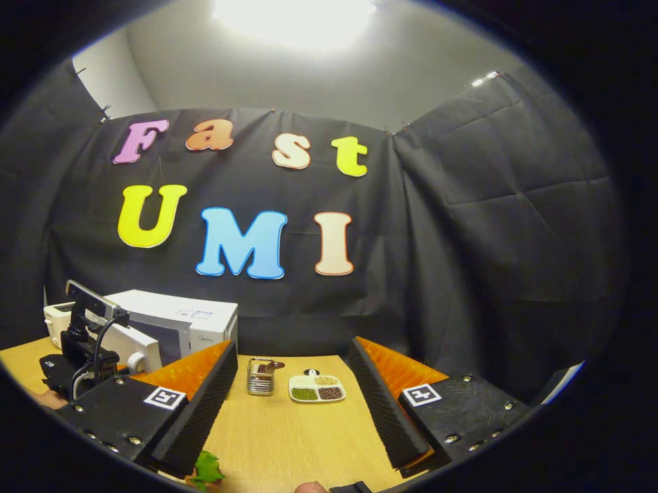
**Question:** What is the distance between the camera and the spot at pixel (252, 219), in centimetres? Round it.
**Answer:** about 82 centimetres

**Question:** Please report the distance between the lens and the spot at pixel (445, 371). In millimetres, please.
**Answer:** about 634 millimetres

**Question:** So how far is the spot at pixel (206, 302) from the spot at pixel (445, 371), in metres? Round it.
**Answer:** about 0.94 metres

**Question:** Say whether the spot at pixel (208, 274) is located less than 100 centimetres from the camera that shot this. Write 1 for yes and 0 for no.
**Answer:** 1

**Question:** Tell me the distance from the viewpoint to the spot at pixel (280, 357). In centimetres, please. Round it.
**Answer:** about 73 centimetres

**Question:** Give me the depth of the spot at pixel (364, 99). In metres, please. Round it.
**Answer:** about 1.37 metres

